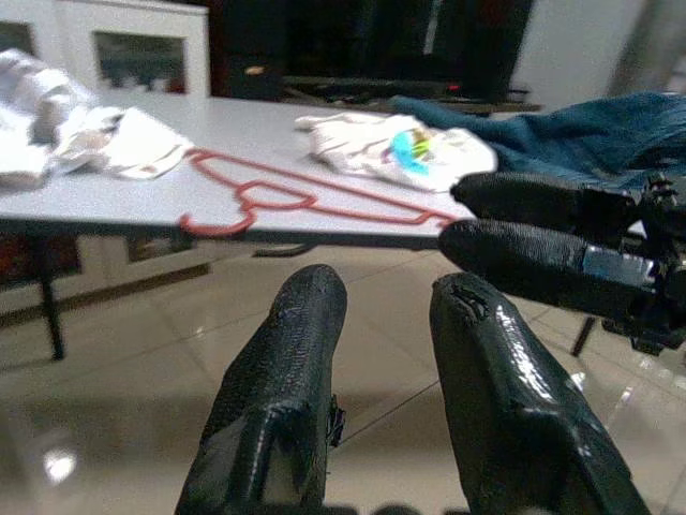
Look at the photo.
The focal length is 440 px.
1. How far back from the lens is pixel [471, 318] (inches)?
2.9 inches
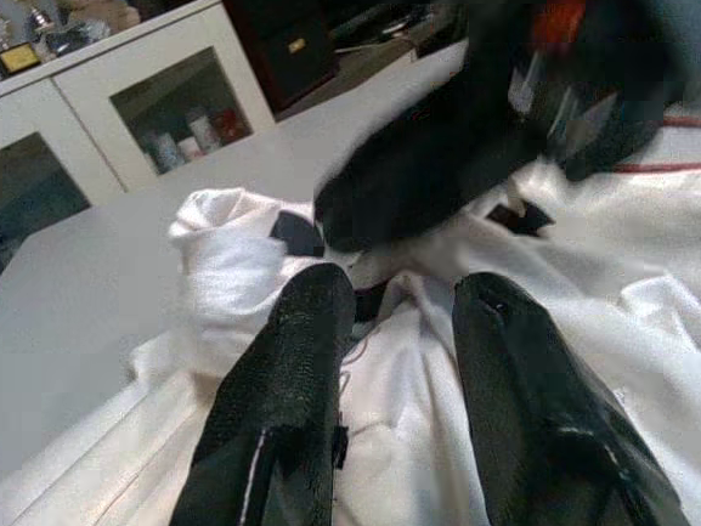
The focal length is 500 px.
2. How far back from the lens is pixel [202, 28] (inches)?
39.4 inches
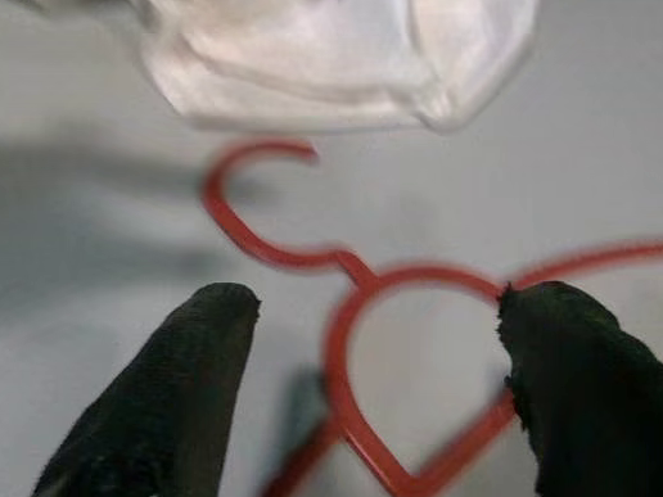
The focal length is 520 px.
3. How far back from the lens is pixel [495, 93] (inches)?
11.0 inches
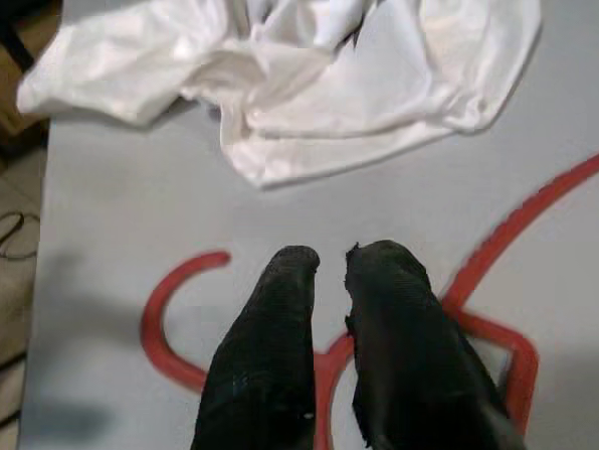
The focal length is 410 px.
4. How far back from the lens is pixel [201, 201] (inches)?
8.3 inches
